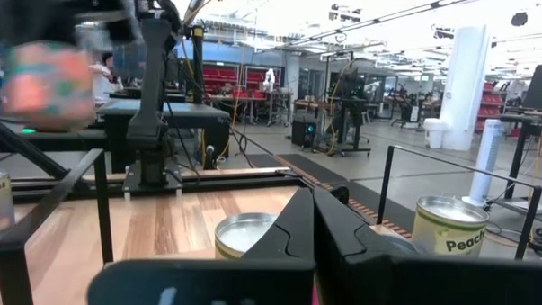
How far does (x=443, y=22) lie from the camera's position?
4.547 meters

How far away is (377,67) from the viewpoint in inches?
204.84

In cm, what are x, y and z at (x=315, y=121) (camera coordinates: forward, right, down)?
(454.6, 68.9, -47.6)

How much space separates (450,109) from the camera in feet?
14.281

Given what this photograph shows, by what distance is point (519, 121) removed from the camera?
8.113ft

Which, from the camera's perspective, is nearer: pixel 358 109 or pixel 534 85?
pixel 534 85

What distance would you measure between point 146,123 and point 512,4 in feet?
18.197

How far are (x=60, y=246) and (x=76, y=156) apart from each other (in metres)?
0.607

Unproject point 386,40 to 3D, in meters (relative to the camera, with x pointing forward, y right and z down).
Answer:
(4.935, 1.974, -1.927)

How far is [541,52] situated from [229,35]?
15.833 feet

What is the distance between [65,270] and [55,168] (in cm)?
28.6

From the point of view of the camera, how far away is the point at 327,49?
16.706 feet

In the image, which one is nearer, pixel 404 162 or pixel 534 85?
pixel 534 85

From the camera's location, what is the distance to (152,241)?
492mm

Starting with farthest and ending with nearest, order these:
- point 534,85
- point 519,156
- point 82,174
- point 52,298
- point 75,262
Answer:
point 519,156 → point 534,85 → point 75,262 → point 52,298 → point 82,174

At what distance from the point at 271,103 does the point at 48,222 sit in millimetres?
4610

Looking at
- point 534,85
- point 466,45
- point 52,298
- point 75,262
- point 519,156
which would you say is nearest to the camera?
point 52,298

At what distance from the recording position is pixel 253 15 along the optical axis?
15.808ft

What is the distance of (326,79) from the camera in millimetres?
4877

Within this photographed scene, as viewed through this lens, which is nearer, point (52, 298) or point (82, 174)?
point (82, 174)

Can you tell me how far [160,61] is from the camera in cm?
64.8

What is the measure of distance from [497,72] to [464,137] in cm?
131.9

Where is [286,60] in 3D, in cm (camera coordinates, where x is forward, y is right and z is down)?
(509.1, 27.0, -159.8)
